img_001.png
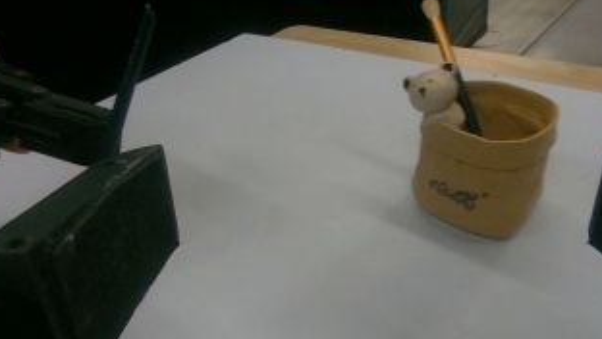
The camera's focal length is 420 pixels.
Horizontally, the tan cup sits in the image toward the right.
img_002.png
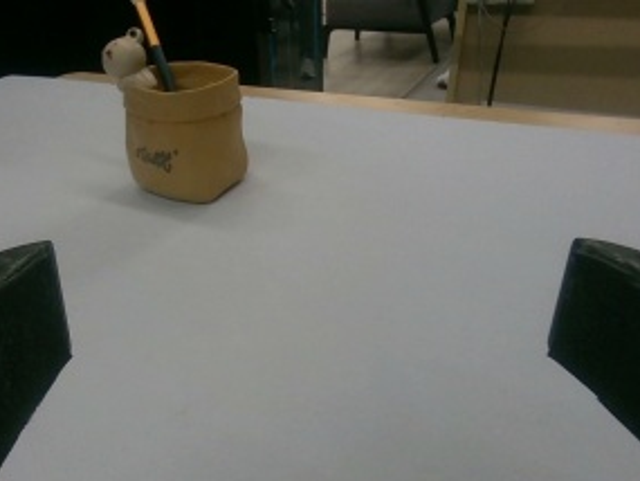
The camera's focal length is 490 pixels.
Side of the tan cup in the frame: left.
